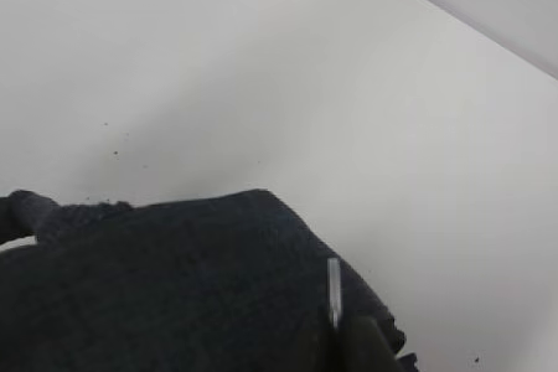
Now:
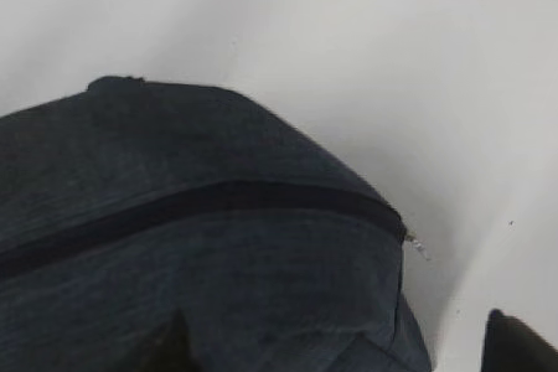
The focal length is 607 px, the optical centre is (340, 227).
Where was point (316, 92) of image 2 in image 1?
[280, 155]
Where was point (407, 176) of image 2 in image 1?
[372, 272]
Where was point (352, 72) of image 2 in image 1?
[324, 143]
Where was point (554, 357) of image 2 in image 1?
on the gripper
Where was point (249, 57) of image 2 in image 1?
[207, 98]
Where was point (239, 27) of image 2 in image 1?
[200, 63]
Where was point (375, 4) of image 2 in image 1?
[358, 77]
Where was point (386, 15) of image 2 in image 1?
[369, 91]
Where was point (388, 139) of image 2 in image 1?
[356, 225]
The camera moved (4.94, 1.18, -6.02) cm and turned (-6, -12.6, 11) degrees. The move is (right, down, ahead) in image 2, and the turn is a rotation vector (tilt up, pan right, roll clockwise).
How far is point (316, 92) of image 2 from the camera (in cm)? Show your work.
Match in image 1: (280, 155)
Lens distortion: small
Corrected for the turn = (280, 155) rotated by (6, 12.6, -11) degrees = (394, 90)
Disparity in x = 394 - 316 = 78 px
Pixels from centre = 394 - 340 = 54 px
Depth = (focal length × move right - pixels from centre × move ahead) / disparity = (607 × 4.94 - 54 × (-6.02)) / 78 = (2998.58 - (-325.08)) / 78 = 3323.66 / 78 = 42.6 cm
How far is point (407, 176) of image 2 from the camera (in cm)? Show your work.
Match in image 1: (372, 272)
Lens distortion: small
Corrected for the turn = (372, 272) rotated by (6, 12.6, -11) degrees = (511, 189)
Disparity in x = 511 - 407 = 104 px
Pixels from centre = 511 - 340 = 171 px
Depth = (focal length × move right - pixels from centre × move ahead) / disparity = (607 × 4.94 - 171 × (-6.02)) / 104 = (2998.58 - (-1029.42)) / 104 = 4028 / 104 = 38.7 cm
